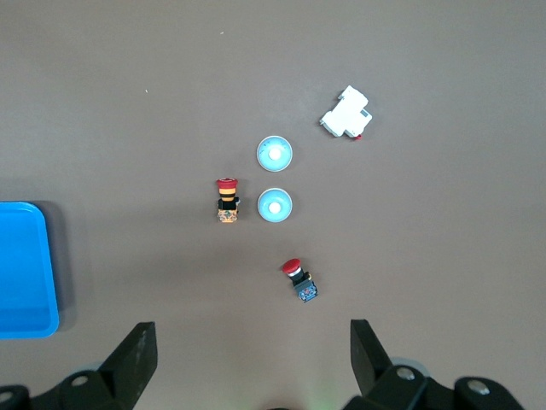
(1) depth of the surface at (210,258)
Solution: About 63.6 centimeters
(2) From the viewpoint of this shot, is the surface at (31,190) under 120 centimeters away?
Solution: Yes
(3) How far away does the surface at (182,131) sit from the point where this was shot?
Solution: About 59.6 centimeters
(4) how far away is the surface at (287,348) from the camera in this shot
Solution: About 67.1 centimeters
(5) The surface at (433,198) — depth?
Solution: About 62.2 centimeters
